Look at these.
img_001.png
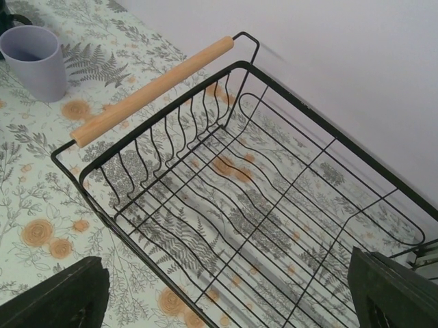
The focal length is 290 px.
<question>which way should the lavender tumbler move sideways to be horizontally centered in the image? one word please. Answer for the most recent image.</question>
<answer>right</answer>
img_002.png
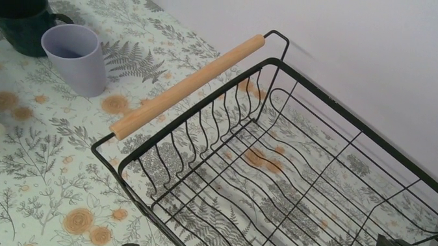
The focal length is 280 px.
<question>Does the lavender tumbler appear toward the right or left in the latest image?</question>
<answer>left</answer>
